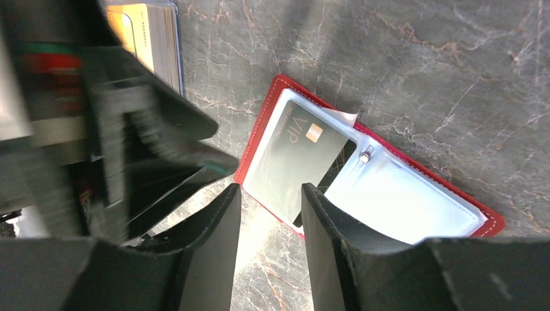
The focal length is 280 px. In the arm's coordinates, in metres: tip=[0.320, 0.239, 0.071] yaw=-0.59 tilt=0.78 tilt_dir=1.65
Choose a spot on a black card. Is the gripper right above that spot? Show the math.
Black card: at (304, 150)
Going straight down, the gripper lands at: (312, 162)
Error right in the image ≈ -0.006 m
Error up in the image ≈ 0.007 m
Image right, in the arm's axes = (cos(yaw), sin(yaw)) = (cos(-0.59), sin(-0.59)) = (0.831, -0.556)
Image up, in the arm's axes = (-sin(yaw), cos(yaw)) = (0.556, 0.831)
Move = error right * image right + error up * image up = -0.006 * (0.831, -0.556) + 0.007 * (0.556, 0.831) = (-0.001, 0.009) m
Goal = tip + move = (0.320, 0.239) + (-0.001, 0.009) = (0.319, 0.248) m
Length of the move = sqrt((-0.001)^2 + 0.009^2) = 0.009 m
Lined up (within 0.02 m)? 0.009 < 0.02, so yes
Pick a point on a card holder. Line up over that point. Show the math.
Card holder: at (384, 189)
Going straight down, the gripper lands at: (312, 162)
Error right in the image ≈ 0.049 m
Error up in the image ≈ -0.010 m
Image right, in the arm's axes = (cos(yaw), sin(yaw)) = (cos(-0.59), sin(-0.59)) = (0.831, -0.556)
Image up, in the arm's axes = (-sin(yaw), cos(yaw)) = (0.556, 0.831)
Move = error right * image right + error up * image up = 0.049 * (0.831, -0.556) + (-0.010) * (0.556, 0.831) = (0.035, -0.036) m
Goal = tip + move = (0.320, 0.239) + (0.035, -0.036) = (0.355, 0.203) m
Length of the move = sqrt(0.035^2 + (-0.036)^2) = 0.050 m
Already lined up (within 0.02 m)? 0.050 >= 0.02, so no
